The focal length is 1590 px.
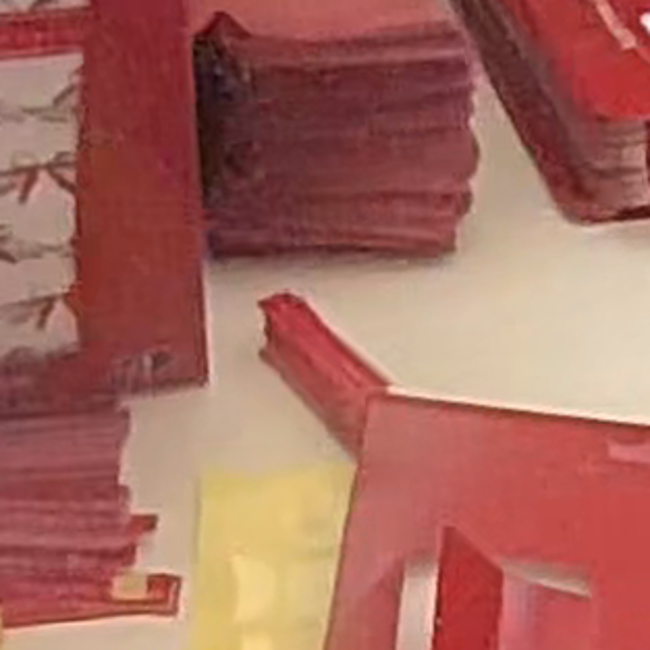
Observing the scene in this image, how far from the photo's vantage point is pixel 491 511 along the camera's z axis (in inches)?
19.79

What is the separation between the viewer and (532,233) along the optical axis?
2.092 feet

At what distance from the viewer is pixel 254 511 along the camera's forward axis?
51.7 cm

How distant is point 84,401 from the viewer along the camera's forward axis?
0.56 metres

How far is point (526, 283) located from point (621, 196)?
6.2cm

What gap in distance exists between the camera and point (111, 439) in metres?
0.54

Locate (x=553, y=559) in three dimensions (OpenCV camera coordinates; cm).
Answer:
(7.1, 7.3, 48.7)

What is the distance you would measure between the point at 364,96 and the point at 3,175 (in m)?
0.15

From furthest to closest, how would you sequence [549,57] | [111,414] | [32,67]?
[549,57], [111,414], [32,67]

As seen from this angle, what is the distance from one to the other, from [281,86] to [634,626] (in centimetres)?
23.6

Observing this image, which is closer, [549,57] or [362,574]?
[362,574]

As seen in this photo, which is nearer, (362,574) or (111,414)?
(362,574)

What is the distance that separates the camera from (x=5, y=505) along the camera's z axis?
1.693ft

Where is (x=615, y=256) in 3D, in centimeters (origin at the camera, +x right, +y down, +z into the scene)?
(11.6, -2.7, 62.9)

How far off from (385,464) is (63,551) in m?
0.11

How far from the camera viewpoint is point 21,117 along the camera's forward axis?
1.566 feet

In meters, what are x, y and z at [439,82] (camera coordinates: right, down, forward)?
(0.043, -0.091, 0.600)

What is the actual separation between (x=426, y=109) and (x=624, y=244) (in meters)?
0.10

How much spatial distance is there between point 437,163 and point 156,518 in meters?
0.18

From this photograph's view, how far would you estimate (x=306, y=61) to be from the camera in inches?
22.94

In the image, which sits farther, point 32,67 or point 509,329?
point 509,329

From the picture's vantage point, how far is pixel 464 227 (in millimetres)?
632

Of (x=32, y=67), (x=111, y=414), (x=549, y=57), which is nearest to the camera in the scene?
(x=32, y=67)
